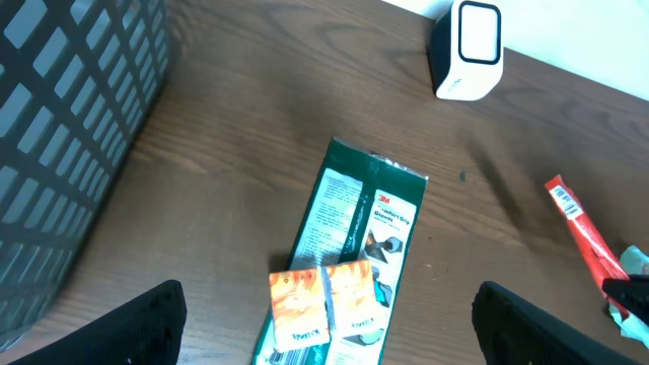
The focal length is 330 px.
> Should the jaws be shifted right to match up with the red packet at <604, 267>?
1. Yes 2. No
1
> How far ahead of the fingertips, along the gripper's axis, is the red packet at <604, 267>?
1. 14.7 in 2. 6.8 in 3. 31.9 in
2
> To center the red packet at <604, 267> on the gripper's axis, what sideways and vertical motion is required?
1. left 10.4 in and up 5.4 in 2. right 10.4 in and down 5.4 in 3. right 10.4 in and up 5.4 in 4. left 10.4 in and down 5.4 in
2
